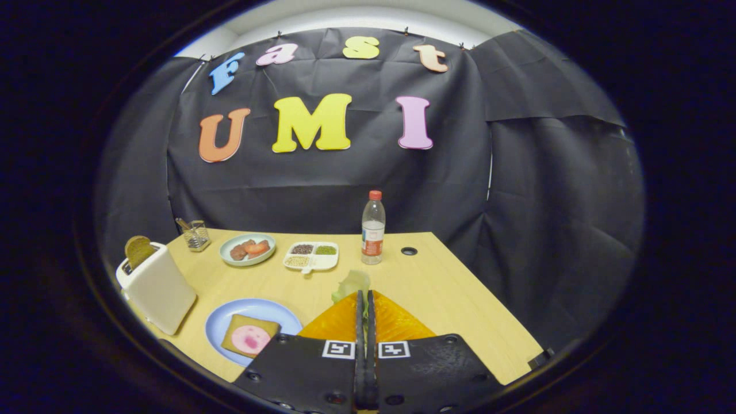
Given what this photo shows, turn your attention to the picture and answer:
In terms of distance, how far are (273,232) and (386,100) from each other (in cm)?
88.6

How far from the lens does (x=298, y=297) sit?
35.8 cm

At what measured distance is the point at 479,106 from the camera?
2.231ft

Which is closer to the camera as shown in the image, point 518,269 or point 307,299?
point 307,299

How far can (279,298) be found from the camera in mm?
340

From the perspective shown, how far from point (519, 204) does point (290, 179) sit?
102.5cm

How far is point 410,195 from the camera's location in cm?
87.3

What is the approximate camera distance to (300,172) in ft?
2.469

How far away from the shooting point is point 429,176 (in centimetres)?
85.3

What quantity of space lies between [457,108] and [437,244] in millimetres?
754

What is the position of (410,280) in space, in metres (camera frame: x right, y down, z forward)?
(0.098, 0.215, 0.455)

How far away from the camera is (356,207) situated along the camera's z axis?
0.836 meters

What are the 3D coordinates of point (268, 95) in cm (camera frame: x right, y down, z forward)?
(-50.8, -64.0, 60.3)

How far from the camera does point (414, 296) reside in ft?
1.270

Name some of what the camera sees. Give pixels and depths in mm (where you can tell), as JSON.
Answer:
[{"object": "water bottle", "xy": [373, 228]}, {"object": "wooden table", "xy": [448, 287], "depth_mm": 412}, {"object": "white toaster", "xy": [156, 287]}, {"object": "pale green plate", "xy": [248, 249], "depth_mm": 498}, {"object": "blue plate", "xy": [223, 323]}, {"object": "small glass holder", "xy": [197, 234]}]

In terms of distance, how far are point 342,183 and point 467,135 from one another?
66.5 centimetres

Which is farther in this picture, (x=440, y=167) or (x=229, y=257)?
(x=440, y=167)

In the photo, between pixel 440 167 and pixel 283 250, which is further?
pixel 440 167
